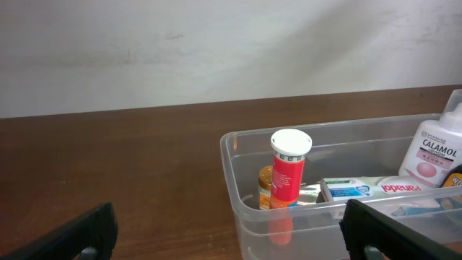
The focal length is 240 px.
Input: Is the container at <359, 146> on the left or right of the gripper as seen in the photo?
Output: right
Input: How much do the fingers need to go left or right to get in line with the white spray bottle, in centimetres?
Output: 26.6 cm to the right
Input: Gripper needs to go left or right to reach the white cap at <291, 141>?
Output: right
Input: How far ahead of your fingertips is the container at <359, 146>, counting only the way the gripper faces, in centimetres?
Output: 21.9 cm
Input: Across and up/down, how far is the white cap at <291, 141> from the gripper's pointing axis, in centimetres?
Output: 5.2 cm to the right, 2.5 cm down
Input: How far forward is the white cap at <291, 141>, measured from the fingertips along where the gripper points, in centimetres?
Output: 10.6 cm
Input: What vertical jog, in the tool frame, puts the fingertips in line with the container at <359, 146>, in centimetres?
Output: 9.6 cm down
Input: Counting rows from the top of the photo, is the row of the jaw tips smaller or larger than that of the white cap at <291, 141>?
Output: larger
